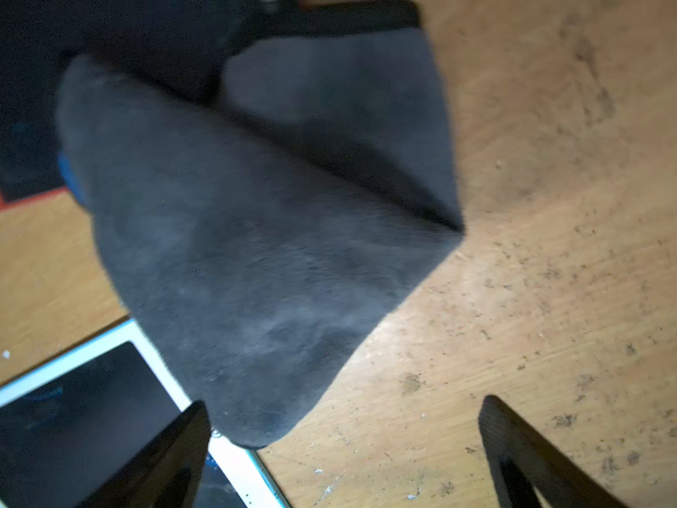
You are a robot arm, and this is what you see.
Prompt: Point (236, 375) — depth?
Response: 0.159 meters

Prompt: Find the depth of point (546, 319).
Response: 0.158 meters

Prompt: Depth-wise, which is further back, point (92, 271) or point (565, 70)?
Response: point (92, 271)

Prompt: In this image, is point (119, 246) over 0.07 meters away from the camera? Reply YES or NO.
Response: YES

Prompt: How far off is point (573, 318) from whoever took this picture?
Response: 0.157 meters

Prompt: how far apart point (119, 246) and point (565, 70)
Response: 0.226 meters

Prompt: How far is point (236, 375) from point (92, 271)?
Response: 0.117 meters

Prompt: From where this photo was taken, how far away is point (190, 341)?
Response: 0.155 meters

